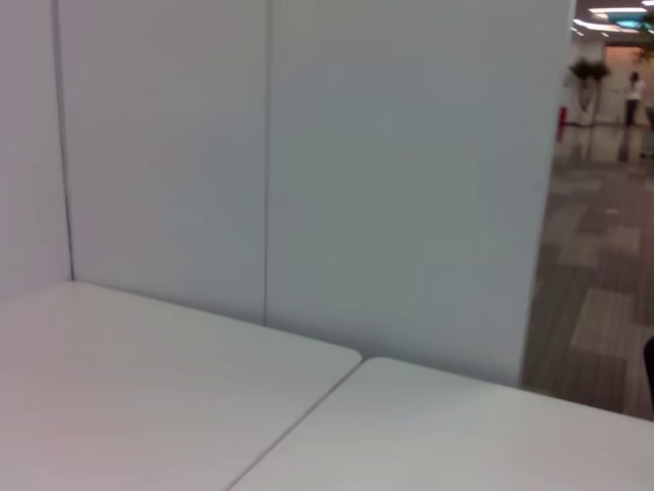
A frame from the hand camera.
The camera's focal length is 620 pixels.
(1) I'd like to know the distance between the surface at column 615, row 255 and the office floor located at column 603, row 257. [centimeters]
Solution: 11.0 cm.
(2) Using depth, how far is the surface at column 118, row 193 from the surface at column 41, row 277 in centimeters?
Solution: 19.4 cm.
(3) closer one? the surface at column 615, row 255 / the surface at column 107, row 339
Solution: The surface at column 107, row 339.
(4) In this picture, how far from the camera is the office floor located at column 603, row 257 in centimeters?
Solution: 373.1 cm.
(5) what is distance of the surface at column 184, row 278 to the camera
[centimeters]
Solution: 101.0 cm.
